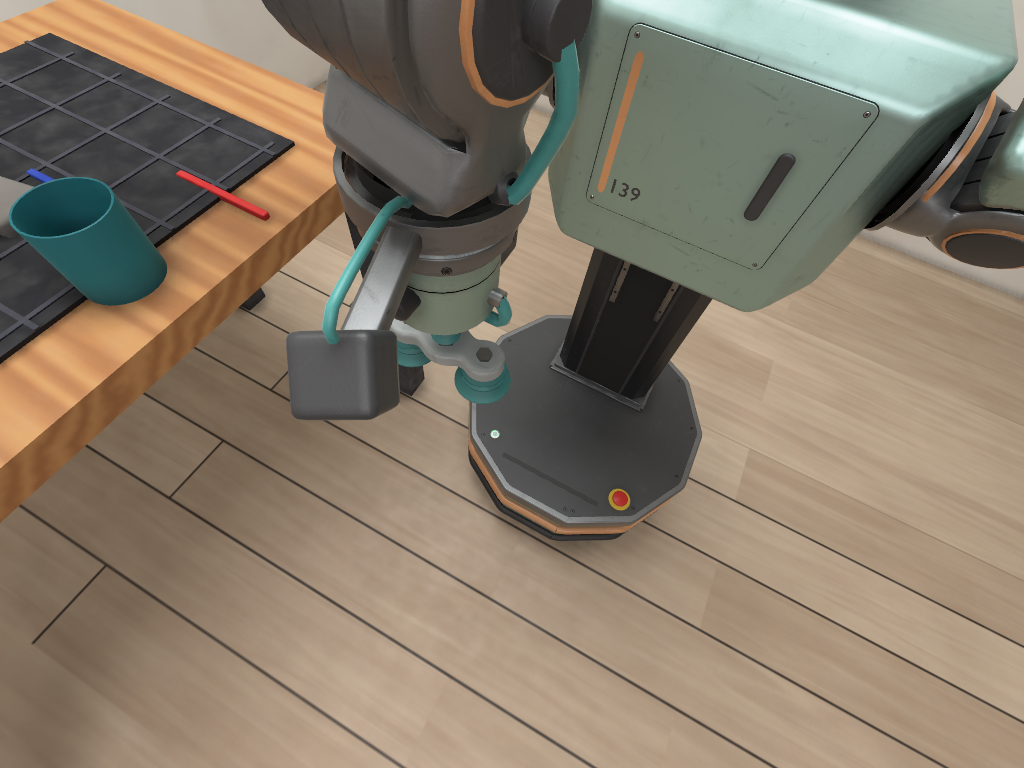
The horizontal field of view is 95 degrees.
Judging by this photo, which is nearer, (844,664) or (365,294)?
(365,294)

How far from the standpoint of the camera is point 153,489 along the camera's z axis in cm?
118.8

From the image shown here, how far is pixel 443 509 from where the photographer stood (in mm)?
1227

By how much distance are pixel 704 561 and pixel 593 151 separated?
1.098m

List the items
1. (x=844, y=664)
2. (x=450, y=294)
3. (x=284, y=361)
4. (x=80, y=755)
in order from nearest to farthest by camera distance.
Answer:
(x=450, y=294)
(x=80, y=755)
(x=844, y=664)
(x=284, y=361)

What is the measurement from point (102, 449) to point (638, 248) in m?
1.429

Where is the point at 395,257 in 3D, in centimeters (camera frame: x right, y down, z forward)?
(-3.6, -3.9, 14.5)

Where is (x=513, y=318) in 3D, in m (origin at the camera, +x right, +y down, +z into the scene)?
(0.005, -0.216, 1.557)

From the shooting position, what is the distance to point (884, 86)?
0.344m

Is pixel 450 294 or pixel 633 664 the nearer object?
pixel 450 294

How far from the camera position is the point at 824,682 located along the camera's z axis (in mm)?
1106

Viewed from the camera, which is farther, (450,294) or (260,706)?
(260,706)

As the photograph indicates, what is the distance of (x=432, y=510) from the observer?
122.3cm

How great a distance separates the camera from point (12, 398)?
1.546ft

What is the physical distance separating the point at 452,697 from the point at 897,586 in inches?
45.92

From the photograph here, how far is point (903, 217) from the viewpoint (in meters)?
0.404

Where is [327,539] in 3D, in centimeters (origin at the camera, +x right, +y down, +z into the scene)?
(-45.7, 38.5, 116.6)

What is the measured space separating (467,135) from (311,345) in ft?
0.226

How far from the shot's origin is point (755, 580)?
1208 millimetres

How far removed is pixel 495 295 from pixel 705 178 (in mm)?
345

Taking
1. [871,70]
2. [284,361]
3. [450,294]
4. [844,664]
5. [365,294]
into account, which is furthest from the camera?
[284,361]

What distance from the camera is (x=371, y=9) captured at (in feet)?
0.301

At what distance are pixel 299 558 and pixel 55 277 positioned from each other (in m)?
0.810
